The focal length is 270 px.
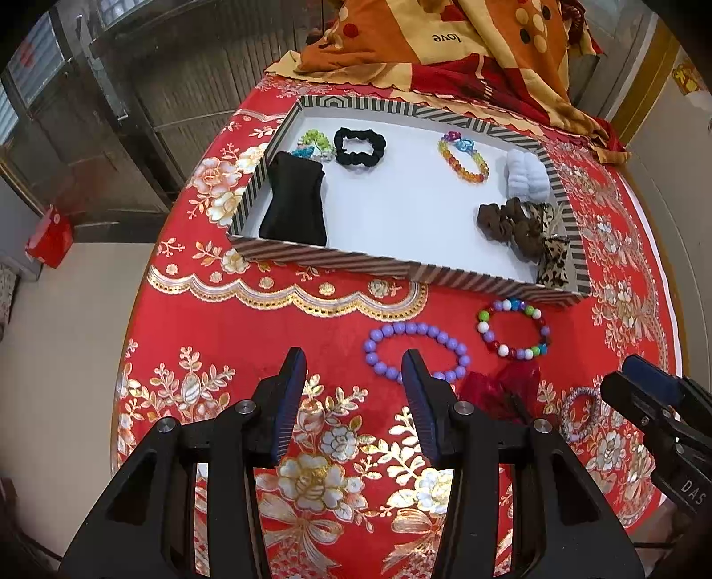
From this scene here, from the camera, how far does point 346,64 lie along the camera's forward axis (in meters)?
0.357

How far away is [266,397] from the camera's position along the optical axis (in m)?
0.086

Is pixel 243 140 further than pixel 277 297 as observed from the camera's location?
Yes

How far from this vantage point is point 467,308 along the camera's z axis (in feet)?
0.713

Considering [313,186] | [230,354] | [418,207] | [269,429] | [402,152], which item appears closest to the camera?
[269,429]

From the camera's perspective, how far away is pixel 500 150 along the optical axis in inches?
11.72

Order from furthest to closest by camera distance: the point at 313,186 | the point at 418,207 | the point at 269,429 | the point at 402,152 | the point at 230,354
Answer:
the point at 402,152 → the point at 418,207 → the point at 313,186 → the point at 230,354 → the point at 269,429

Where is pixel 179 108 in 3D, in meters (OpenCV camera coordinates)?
(-0.594, -0.629, 0.644)

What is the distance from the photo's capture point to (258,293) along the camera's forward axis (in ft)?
0.724

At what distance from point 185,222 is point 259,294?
0.396ft

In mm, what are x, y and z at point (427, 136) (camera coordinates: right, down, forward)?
(94, -195, 298)

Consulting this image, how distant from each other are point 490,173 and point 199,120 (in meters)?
0.940

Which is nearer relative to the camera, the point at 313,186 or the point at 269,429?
the point at 269,429

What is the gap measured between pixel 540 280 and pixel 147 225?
5.545 feet

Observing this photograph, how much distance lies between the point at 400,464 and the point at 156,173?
4.455 ft

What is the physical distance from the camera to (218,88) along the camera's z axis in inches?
23.56

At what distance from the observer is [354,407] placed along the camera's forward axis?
7.39 inches

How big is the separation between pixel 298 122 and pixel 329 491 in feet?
1.269

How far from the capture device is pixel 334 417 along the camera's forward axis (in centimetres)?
18.5

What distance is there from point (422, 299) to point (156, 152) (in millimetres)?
1210

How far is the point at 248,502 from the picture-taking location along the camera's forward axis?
1.80 inches

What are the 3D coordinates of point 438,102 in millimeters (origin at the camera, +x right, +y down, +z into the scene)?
(133, -293, 338)

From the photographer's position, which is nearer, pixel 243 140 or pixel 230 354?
pixel 230 354
